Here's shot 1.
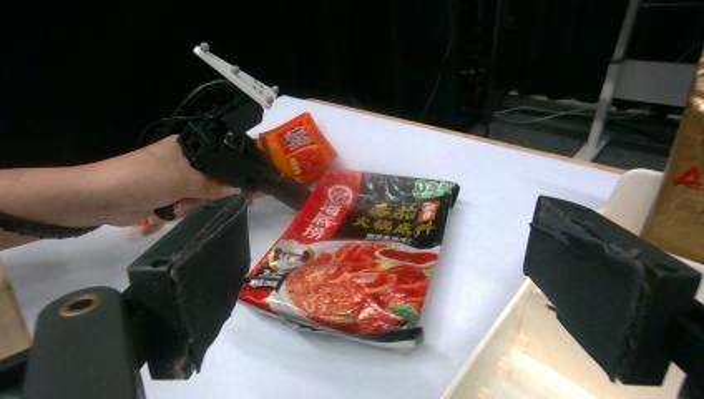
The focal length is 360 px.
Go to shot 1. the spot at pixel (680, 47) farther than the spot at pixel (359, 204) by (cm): 109
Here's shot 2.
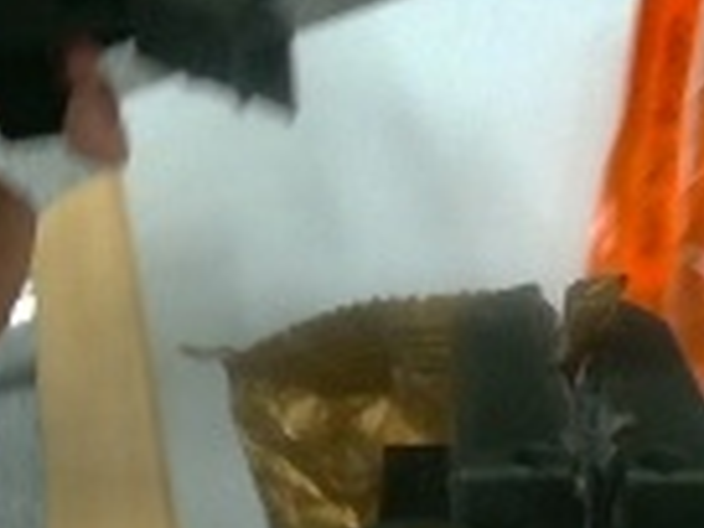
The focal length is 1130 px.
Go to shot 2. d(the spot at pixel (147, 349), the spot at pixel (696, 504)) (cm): 29
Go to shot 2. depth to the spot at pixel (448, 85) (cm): 39
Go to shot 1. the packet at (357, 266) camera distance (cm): 28
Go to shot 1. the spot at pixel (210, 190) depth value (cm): 33
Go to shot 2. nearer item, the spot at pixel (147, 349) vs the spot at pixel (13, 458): spot at pixel (147, 349)
